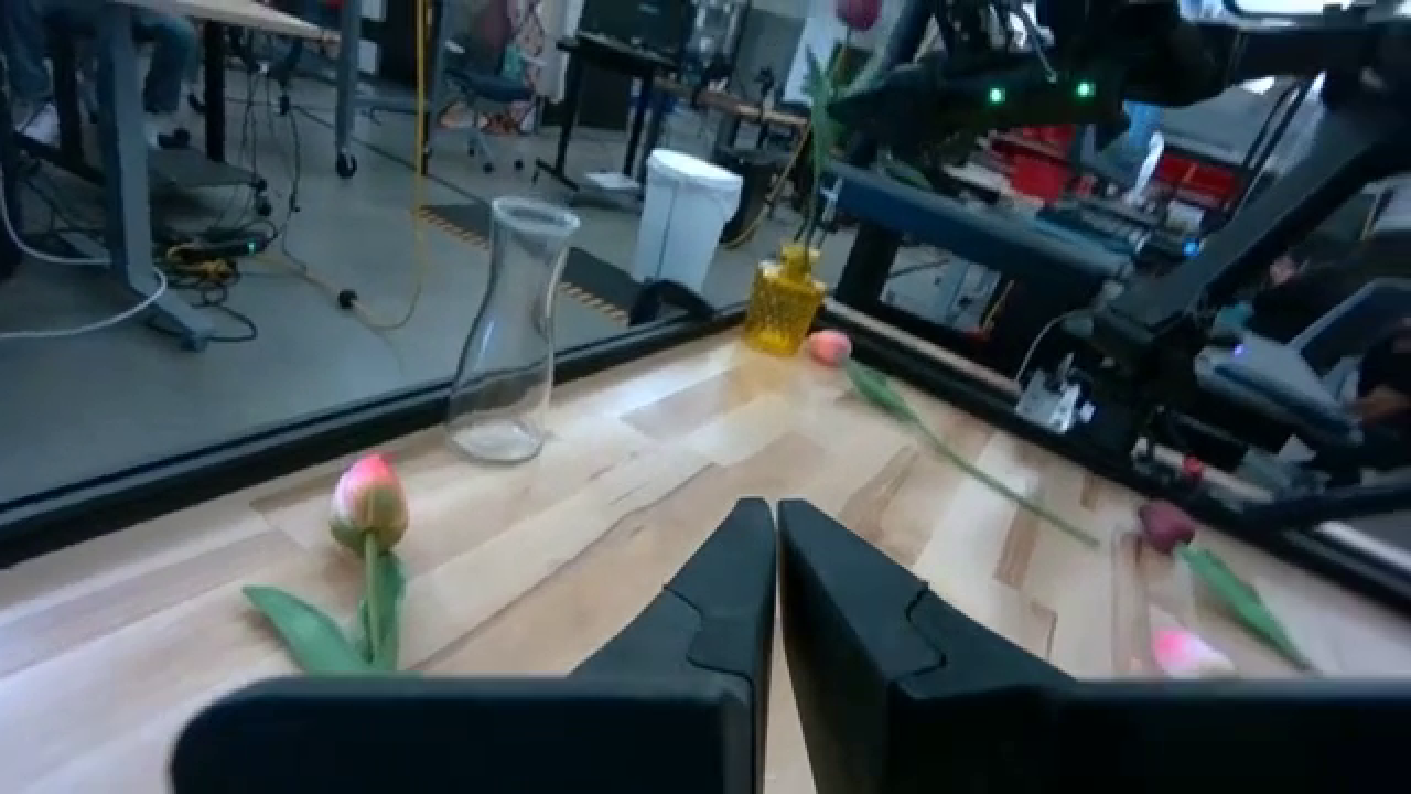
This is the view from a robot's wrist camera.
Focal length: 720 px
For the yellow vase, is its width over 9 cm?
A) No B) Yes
A) No
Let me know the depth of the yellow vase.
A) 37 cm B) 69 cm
B) 69 cm
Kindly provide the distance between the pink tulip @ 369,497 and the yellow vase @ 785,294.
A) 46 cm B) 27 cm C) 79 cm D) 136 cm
A) 46 cm
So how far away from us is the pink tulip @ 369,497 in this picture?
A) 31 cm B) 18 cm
A) 31 cm
